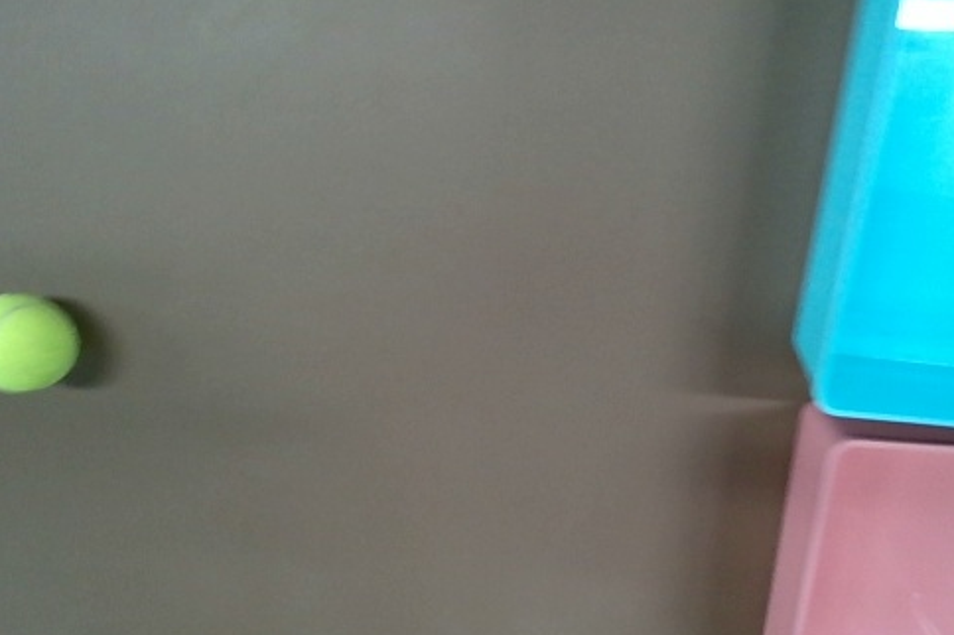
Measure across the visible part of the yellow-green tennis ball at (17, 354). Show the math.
Actual size ≈ 6.4 cm
Edge pixels: (17, 294), (17, 393)
Apparent size = 393 - 294 = 99 px
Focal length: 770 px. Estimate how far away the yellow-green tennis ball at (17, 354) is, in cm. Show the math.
Distance = focal length · actual size / apparent size = 770 · 6.4 / 99 = 49.8 cm
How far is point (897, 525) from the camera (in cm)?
56.8
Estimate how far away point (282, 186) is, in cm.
50.9
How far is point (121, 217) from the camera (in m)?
0.520
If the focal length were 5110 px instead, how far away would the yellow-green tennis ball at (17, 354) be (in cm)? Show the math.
Distance = focal length · actual size / apparent size = 5110 · 6.4 / 99 = 330.3 cm
